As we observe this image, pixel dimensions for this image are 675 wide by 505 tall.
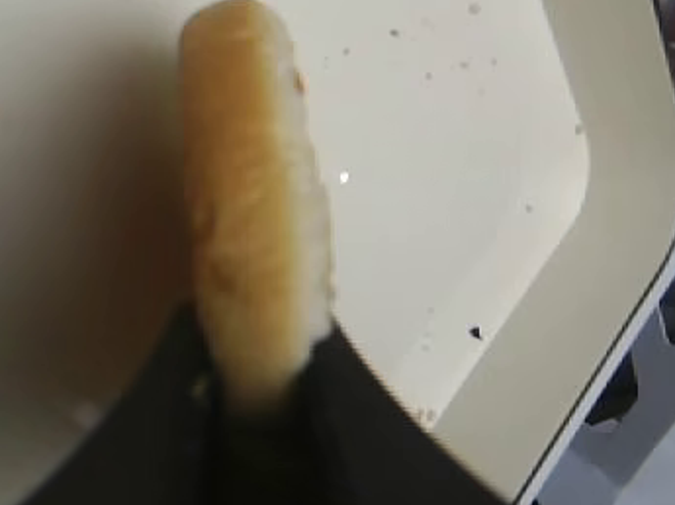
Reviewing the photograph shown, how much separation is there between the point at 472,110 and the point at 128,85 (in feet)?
0.326

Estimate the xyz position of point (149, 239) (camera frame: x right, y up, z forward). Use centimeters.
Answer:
(-3.4, 0.2, 17.0)

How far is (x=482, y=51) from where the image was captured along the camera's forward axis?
0.228m

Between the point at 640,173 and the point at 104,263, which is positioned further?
the point at 640,173

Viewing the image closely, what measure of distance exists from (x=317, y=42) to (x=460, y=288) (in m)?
0.085

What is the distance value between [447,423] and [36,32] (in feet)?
0.505

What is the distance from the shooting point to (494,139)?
0.788ft

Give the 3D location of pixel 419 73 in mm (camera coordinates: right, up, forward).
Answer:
(18, 40, 213)

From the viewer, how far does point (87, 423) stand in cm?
17.1

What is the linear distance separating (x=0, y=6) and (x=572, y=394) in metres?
0.174

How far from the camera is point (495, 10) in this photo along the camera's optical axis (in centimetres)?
22.7

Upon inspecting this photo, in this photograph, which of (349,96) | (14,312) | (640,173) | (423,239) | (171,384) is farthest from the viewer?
(640,173)

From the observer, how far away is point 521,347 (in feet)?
0.858

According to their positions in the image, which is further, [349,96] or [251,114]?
[349,96]

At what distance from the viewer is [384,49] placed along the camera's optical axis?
20.2 cm

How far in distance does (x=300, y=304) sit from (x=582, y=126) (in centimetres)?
18.5

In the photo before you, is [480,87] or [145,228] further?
[480,87]

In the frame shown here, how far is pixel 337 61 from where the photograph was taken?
0.193 meters

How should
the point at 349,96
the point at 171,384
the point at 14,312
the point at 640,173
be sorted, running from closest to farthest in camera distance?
the point at 171,384 → the point at 14,312 → the point at 349,96 → the point at 640,173

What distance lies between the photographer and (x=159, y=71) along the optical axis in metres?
0.161

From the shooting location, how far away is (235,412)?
0.103m

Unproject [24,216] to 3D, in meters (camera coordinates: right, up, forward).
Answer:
(-0.050, 0.006, 0.150)

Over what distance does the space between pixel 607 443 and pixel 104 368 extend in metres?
0.399
